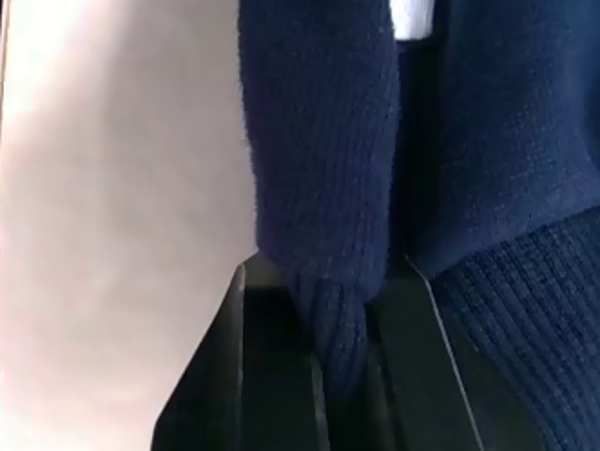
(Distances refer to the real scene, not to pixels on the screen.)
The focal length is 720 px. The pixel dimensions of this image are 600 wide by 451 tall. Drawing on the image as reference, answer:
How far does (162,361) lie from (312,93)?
0.202 feet

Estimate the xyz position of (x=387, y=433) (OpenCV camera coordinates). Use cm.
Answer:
(0.8, 1.8, 6.4)

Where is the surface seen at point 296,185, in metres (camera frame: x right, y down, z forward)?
(0.000, -0.004, 0.072)

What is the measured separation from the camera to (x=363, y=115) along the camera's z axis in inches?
2.81

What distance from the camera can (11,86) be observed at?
0.113 m

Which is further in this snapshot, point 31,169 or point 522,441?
point 31,169

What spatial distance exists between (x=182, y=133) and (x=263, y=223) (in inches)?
1.86

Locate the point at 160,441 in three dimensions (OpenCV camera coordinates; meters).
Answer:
(-0.012, 0.019, 0.063)

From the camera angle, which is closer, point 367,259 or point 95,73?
point 367,259

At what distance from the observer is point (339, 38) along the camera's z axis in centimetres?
7.2

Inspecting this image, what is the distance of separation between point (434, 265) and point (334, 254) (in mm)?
21

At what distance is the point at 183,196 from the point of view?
0.116m

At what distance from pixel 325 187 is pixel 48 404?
0.226ft

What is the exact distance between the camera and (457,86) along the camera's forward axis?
91mm

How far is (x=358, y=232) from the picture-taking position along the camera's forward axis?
0.232 feet

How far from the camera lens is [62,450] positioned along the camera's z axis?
0.375 feet

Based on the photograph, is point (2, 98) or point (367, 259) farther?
point (2, 98)

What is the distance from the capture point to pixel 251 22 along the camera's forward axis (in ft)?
0.256

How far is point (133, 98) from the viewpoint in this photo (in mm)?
115

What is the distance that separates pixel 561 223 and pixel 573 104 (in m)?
0.016

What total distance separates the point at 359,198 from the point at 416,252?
0.75 inches
